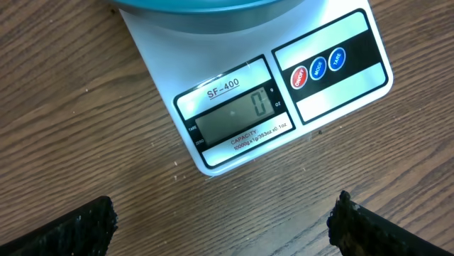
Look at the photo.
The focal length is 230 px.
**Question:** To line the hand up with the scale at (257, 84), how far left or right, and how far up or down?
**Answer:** 21 mm to the right, 30 mm up.

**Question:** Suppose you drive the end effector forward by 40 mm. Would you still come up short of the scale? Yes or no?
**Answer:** Yes.

